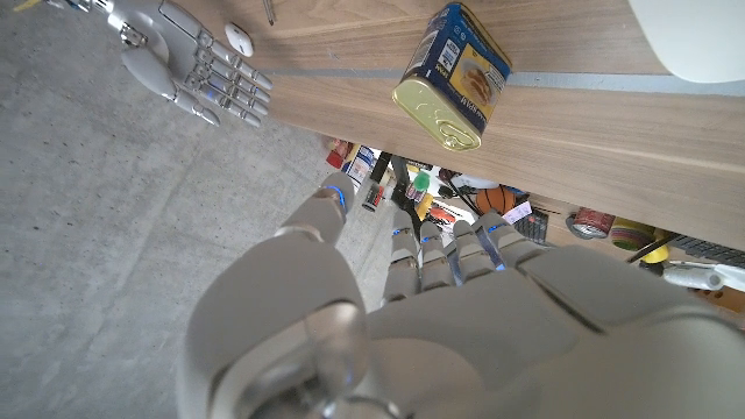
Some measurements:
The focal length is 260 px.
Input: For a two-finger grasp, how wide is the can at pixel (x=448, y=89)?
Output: Around 9.2 centimeters
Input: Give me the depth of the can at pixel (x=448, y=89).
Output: Around 23.6 centimeters
